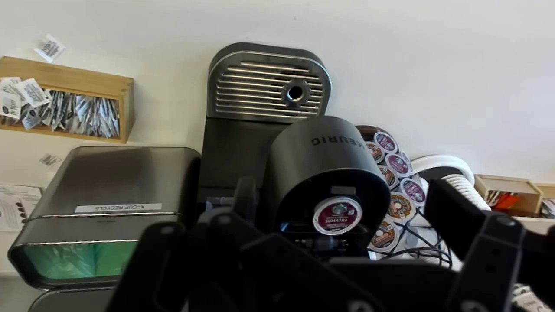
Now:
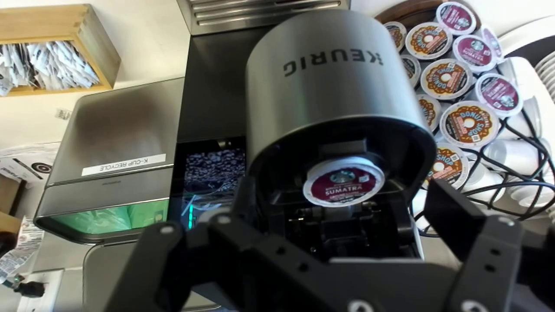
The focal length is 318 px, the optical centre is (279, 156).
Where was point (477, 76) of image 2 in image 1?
[400, 179]
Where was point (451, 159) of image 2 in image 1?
[387, 228]
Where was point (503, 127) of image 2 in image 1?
[417, 212]
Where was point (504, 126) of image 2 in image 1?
[417, 212]
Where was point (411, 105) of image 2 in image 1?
[380, 172]
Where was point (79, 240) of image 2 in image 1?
[34, 283]
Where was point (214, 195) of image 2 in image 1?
hidden
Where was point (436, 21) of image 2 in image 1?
[374, 141]
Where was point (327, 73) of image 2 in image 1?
[338, 146]
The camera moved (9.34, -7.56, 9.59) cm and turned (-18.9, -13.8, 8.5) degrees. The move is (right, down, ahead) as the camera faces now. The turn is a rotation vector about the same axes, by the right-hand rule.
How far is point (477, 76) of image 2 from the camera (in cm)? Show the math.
Same point in image 1: (400, 179)
Lens distortion: small
Corrected for the turn = (400, 179) rotated by (18.9, 13.8, -8.5) degrees = (501, 39)
Disparity in y = 39 − 76 = -37 px
Pixels from centre = 39 − 156 = -117 px
Depth = (focal length × move down − pixels from centre × move ahead) ÷ disparity = (318 × (-7.56) − (-117) × 9.59) ÷ (-37) = (-2404.08 − (-1122.03)) ÷ (-37) = -1282.05 ÷ (-37) = 34.6 cm
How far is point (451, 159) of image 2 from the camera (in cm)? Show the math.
Same point in image 1: (387, 228)
Lens distortion: small
Corrected for the turn = (387, 228) rotated by (18.9, 13.8, -8.5) degrees = (483, 99)
Disparity in y = 99 − 159 = -60 px
Pixels from centre = 99 − 156 = -57 px
Depth = (focal length × move down − pixels from centre × move ahead) ÷ disparity = (318 × (-7.56) − (-57) × 9.59) ÷ (-60) = (-2404.08 − (-546.63)) ÷ (-60) = -1857.45 ÷ (-60) = 31.0 cm
